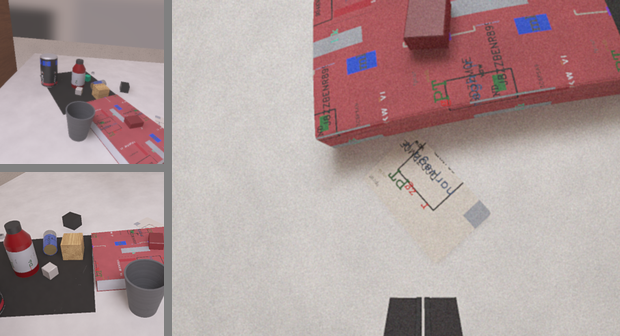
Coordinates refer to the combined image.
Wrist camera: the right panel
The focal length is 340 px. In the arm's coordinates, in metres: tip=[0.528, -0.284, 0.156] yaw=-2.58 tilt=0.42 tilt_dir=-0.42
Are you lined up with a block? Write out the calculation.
Block: pixel (427, 24)
Going straight down, the gripper lands at: (468, 270)
Gap right in the picture ≈ -0.016 m
Gap up in the picture ≈ 0.165 m
Picture right, in the arm's axes = (cos(yaw), sin(yaw)) = (cos(-2.58), sin(-2.58)) = (-0.846, -0.533)
Picture up, in the arm's axes = (-sin(yaw), cos(yaw)) = (0.533, -0.846)
Move = gap right · picture right + gap up · picture up = -0.016 · (-0.846, -0.533) + 0.165 · (0.533, -0.846) = (0.101, -0.131) m
Goal = tip + move = (0.528, -0.284) + (0.101, -0.131) = (0.629, -0.415) m
Distance to move = √(0.101² + (-0.131)²) = 0.165 m
Lined up (within 0.02 m)? 0.165 ≥ 0.02, so no
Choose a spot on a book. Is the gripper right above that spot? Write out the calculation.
Book: pixel (462, 75)
Going straight down, the gripper lands at: (468, 270)
Gap right in the picture ≈ 0.004 m
Gap up in the picture ≈ 0.131 m
Picture right, in the arm's axes = (cos(yaw), sin(yaw)) = (cos(-2.58), sin(-2.58)) = (-0.846, -0.533)
Picture up, in the arm's axes = (-sin(yaw), cos(yaw)) = (0.533, -0.846)
Move = gap right · picture right + gap up · picture up = 0.004 · (-0.846, -0.533) + 0.131 · (0.533, -0.846) = (0.066, -0.113) m
Goal = tip + move = (0.528, -0.284) + (0.066, -0.113) = (0.594, -0.397) m
Distance to move = √(0.066² + (-0.113)²) = 0.131 m
Lined up (within 0.02 m)? 0.131 ≥ 0.02, so no
